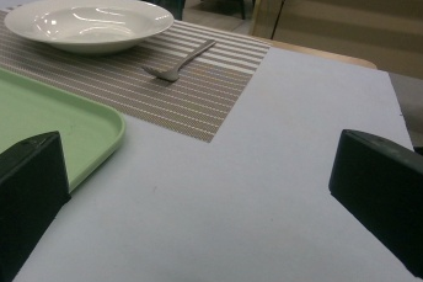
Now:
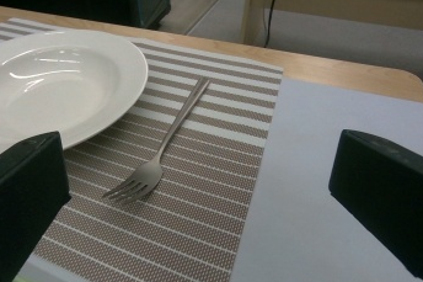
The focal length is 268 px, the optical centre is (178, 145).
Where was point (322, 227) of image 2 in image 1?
[286, 109]
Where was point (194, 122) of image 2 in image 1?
[203, 58]
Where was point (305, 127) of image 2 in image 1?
[283, 69]
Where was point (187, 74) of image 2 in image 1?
[201, 37]
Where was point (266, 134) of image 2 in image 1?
[255, 69]
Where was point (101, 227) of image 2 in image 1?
[133, 93]
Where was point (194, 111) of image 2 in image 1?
[203, 54]
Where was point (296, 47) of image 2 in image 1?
hidden
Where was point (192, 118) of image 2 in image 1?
[201, 56]
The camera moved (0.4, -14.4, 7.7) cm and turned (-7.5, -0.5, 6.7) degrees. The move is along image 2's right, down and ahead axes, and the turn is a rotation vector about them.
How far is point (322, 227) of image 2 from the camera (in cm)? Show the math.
Match in image 1: (286, 109)
Lens distortion: small
With the camera's turn undone = (286, 109) rotated by (7.5, 0.5, -6.7) degrees = (285, 59)
Shift in y = 59 − 227 = -168 px
Pixels from centre = 59 − 145 = -86 px
Depth = (focal length × move down − pixels from centre × move ahead) ÷ shift = (268 × (-14.4) − (-86) × 7.7) ÷ (-168) = (-3859.2 − (-662.2)) ÷ (-168) = -3197 ÷ (-168) = 19.0 cm
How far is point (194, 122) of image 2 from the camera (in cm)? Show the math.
Match in image 1: (203, 58)
Lens distortion: small
With the camera's turn undone = (203, 58) rotated by (7.5, 0.5, -6.7) degrees = (194, 15)
Shift in y = 15 − 122 = -107 px
Pixels from centre = 15 − 145 = -130 px
Depth = (focal length × move down − pixels from centre × move ahead) ÷ shift = (268 × (-14.4) − (-130) × 7.7) ÷ (-107) = (-3859.2 − (-1001)) ÷ (-107) = -2858.2 ÷ (-107) = 26.7 cm
